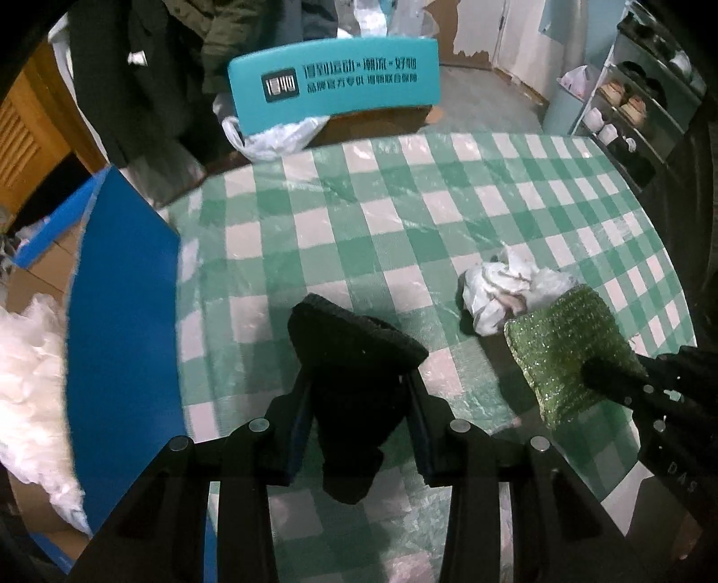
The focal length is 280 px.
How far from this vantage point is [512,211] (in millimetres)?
236

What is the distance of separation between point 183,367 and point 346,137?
1.437 ft

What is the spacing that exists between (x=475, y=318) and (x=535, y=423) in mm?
99

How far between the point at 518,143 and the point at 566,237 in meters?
0.13

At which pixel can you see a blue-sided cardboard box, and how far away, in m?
(121, 323), 0.121 m

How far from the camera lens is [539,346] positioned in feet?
0.44

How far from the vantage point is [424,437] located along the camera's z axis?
7.5 cm

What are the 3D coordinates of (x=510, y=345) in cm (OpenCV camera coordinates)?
(9.2, 2.6, 14.6)

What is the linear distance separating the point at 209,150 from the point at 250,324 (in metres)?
0.70

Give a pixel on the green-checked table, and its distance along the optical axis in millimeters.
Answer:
[404, 202], 232 millimeters

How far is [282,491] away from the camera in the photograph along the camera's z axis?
0.14m

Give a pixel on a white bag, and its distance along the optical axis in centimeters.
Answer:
(274, 139), 35.5 centimeters

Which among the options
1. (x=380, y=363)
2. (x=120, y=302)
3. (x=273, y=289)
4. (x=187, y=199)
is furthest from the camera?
(x=187, y=199)

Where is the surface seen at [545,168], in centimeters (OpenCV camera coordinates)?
(23.5, -16.6, 25.4)

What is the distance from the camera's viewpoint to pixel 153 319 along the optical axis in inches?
6.21

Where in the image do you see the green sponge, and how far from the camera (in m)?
(566, 341), 0.123 m

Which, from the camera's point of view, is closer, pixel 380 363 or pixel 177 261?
pixel 380 363

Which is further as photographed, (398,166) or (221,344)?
(398,166)

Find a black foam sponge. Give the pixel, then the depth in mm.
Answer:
(355, 345), 93 mm

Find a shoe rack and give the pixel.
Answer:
(637,108)

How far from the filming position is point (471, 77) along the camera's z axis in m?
1.03

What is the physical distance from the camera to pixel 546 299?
0.511 ft

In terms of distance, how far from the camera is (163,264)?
0.18m
